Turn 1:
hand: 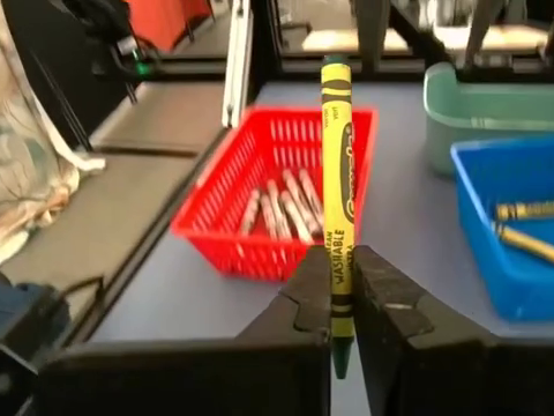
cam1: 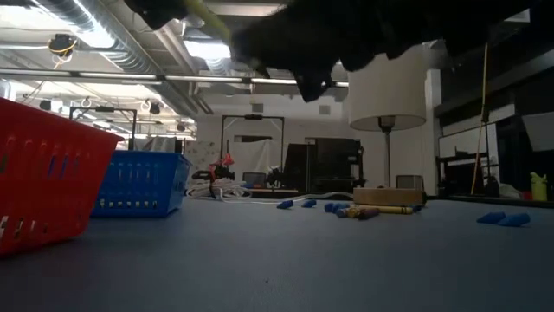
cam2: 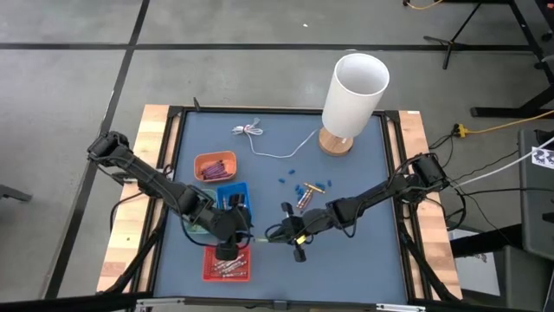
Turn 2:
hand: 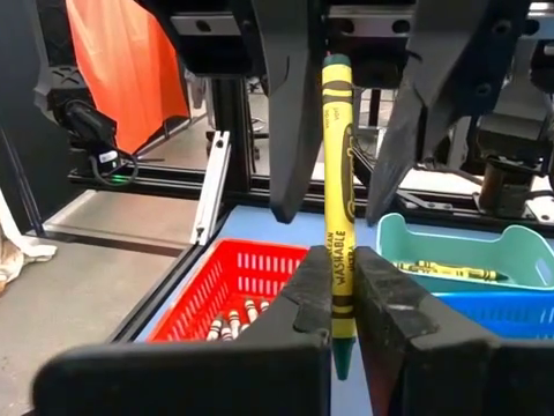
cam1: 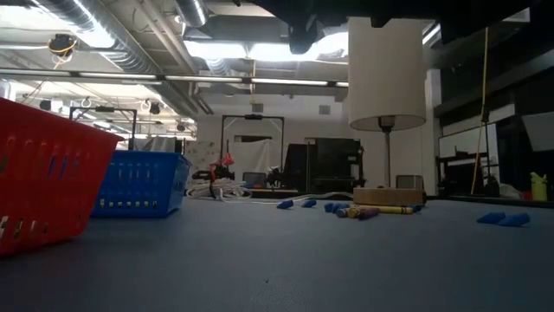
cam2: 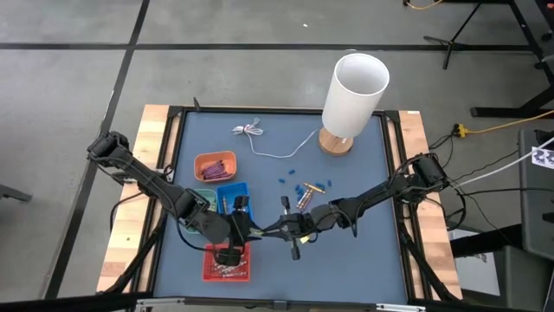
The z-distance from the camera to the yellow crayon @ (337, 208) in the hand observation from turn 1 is 4.1in.
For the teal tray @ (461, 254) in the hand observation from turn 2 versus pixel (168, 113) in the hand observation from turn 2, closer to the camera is the teal tray @ (461, 254) in the hand observation from turn 2.
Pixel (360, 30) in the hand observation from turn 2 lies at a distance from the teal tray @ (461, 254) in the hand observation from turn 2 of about 12.4in.
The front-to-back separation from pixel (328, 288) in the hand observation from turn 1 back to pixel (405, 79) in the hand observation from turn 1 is 14.1in.
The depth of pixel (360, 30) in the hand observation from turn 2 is 5.4in.
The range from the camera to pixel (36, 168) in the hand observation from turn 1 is 67.7in.
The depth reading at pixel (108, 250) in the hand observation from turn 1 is 58.6in.
